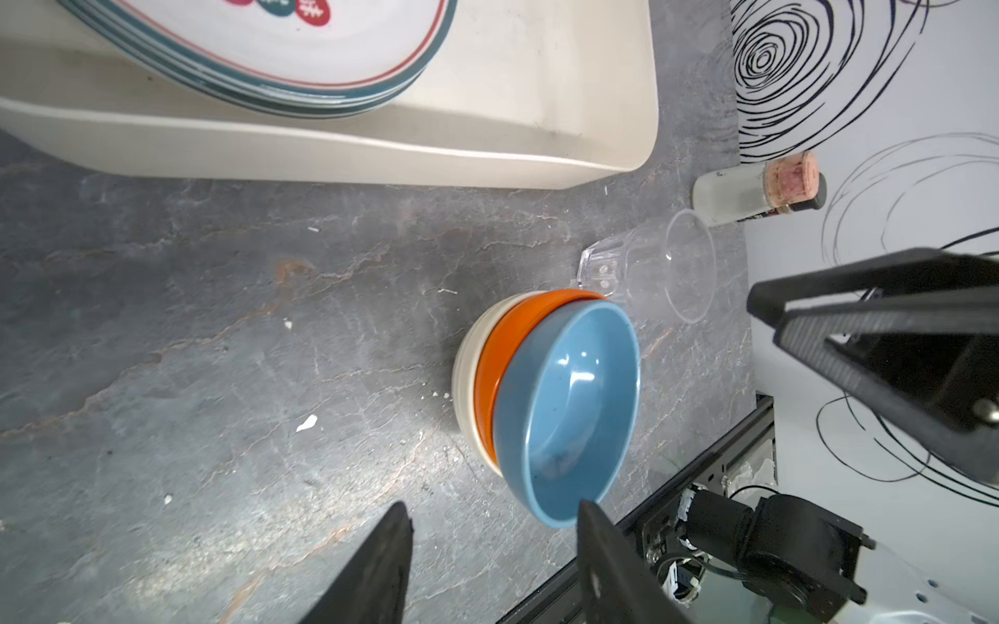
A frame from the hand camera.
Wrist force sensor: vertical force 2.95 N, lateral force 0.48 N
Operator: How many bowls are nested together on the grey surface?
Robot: There are three bowls nested together.
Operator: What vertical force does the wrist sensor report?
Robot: The wrist sensor reports a vertical force of 2.95 N.
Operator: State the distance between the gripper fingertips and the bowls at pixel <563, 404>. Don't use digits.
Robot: fifteen centimetres
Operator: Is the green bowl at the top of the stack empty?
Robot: It is empty, but blue, not green.
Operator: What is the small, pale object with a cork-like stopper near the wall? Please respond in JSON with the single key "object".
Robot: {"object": "bottle"}
